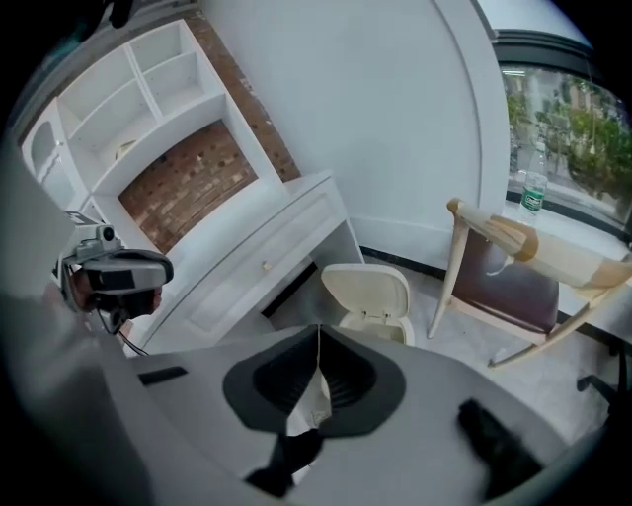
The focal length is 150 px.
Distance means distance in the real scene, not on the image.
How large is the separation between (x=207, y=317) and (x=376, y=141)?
848mm

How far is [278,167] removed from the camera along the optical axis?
0.956 meters

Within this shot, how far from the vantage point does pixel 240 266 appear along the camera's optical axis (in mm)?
325

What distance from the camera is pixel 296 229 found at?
1.282 feet

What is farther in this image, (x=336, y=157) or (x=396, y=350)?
(x=336, y=157)

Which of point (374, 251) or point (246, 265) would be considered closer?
point (246, 265)

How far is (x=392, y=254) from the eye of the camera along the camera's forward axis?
0.925 m

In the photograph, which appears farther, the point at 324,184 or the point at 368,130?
the point at 368,130

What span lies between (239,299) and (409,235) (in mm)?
824

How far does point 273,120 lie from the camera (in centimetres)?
82.9

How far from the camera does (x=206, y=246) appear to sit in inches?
18.98

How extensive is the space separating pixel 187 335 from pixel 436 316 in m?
0.750

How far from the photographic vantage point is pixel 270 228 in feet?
1.138

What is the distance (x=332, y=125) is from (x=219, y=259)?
0.769m

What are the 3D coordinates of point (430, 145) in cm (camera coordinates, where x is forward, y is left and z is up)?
(38.3, -40.1, 37.8)

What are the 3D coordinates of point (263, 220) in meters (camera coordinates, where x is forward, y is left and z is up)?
(0.331, 0.125, 0.074)

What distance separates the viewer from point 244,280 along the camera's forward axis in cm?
33.7
